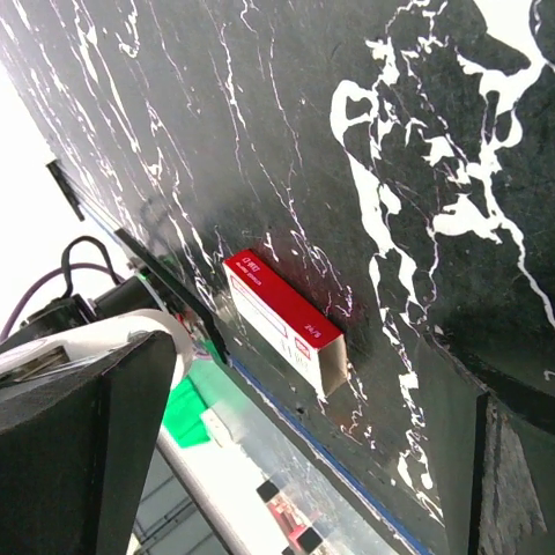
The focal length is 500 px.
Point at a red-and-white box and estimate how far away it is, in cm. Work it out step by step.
Position in the image: (274, 309)
Opposite edges: (228, 259), (346, 380)
Apparent size = √((346 - 228)² + (380 - 259)²) = 169 px
Physical size ≈ 7.7 cm
Distance = focal length × physical size / apparent size = 500 × 7.7 / 169 = 22.8 cm
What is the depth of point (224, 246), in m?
0.267
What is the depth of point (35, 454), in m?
0.076
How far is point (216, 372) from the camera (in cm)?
56.0
